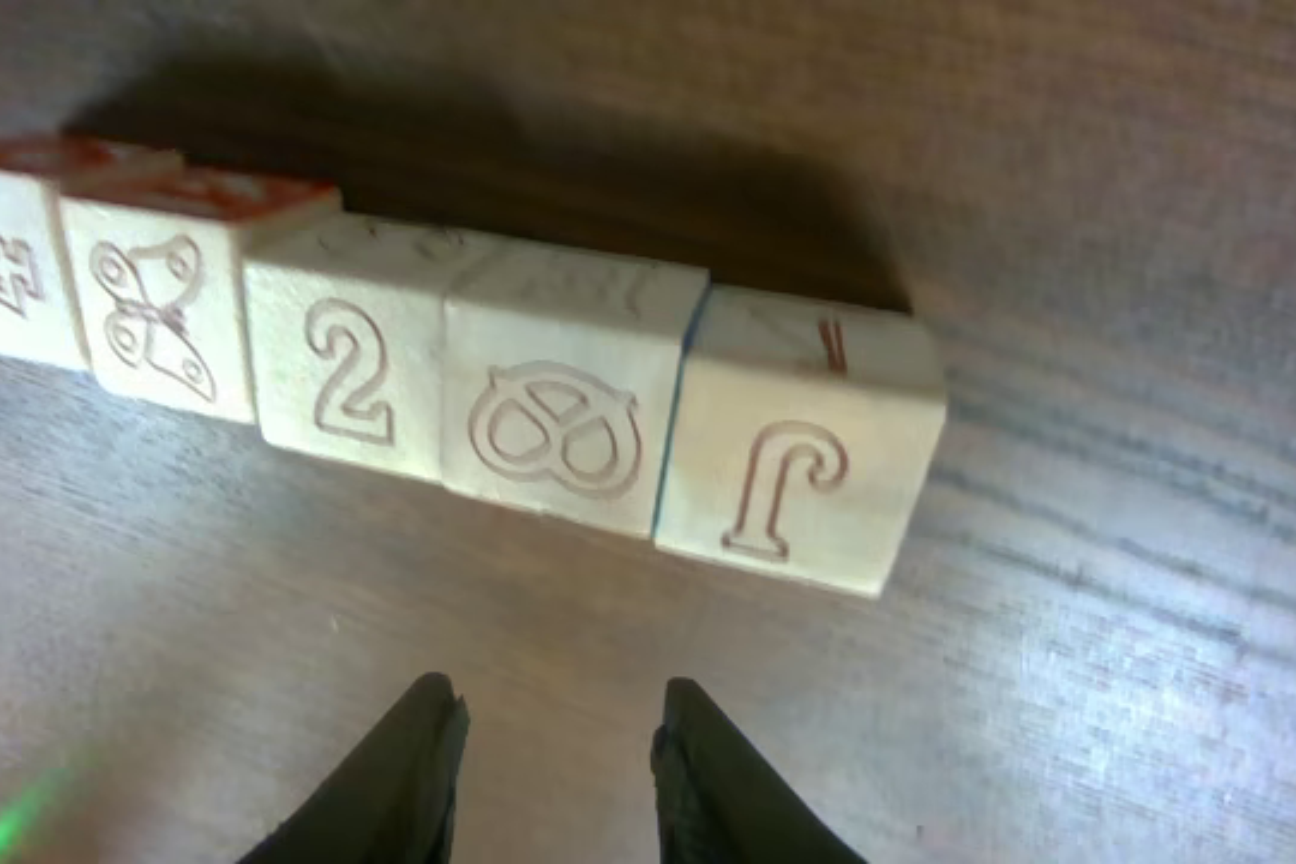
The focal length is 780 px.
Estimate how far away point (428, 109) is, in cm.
12.1
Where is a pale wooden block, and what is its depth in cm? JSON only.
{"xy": [812, 406], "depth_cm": 9.1}
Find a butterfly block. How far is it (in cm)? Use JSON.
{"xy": [162, 231], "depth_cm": 10.8}
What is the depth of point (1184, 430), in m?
0.11
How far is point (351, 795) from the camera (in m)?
0.06
